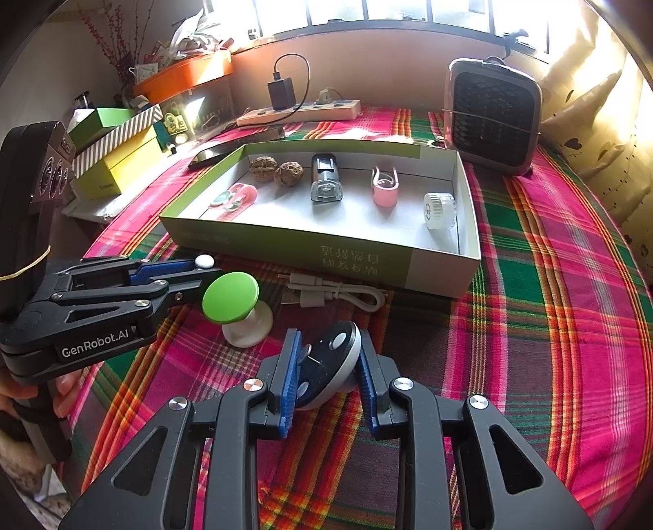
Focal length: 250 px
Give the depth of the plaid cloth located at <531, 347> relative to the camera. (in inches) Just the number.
4.2

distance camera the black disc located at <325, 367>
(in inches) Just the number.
3.7

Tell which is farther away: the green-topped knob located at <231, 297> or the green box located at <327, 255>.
green box

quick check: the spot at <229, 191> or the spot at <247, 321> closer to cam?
spot at <247, 321>

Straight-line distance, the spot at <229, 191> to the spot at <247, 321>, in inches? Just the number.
5.4

